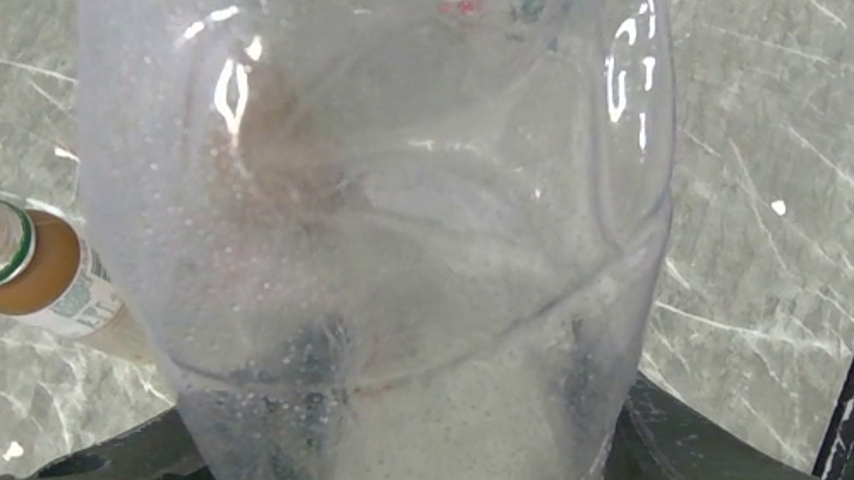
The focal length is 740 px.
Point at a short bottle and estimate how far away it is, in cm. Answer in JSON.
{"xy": [9, 251], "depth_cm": 32.8}
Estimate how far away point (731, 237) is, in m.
0.470
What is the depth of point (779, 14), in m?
0.524
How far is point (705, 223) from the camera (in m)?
0.474
